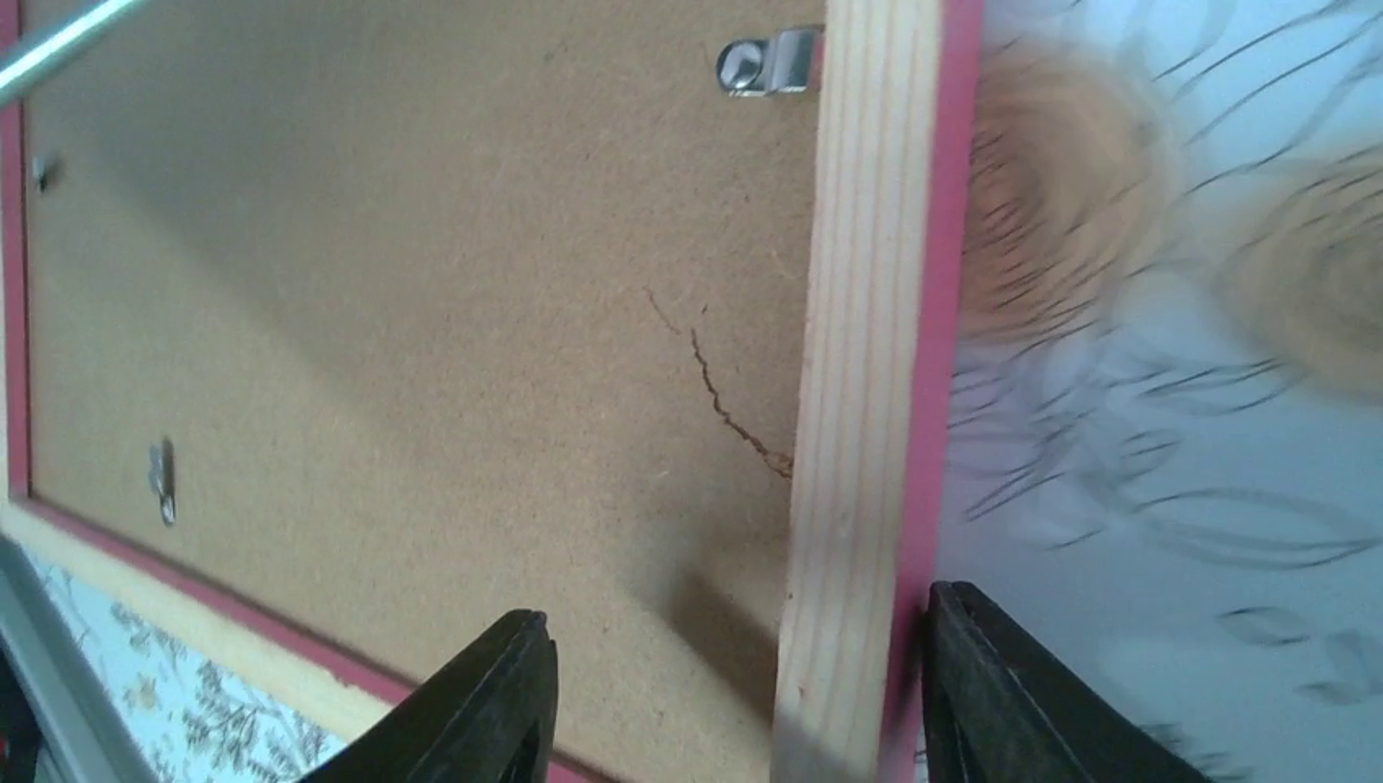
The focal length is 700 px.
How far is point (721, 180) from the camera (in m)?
0.113
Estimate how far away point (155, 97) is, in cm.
21.3
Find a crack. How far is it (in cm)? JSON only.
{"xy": [775, 460], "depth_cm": 11.0}
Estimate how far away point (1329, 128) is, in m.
0.075
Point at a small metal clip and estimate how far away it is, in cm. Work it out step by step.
Pixel: (160, 452)
Edges: (160, 443), (163, 521)
Size in the image = √((163 - 160)² + (521 - 443)²) = 78 px
True size ≈ 2.6 cm
Distance from the camera = focal length × true size / size in the image = 700 × 2.6 / 78 = 23.3 cm
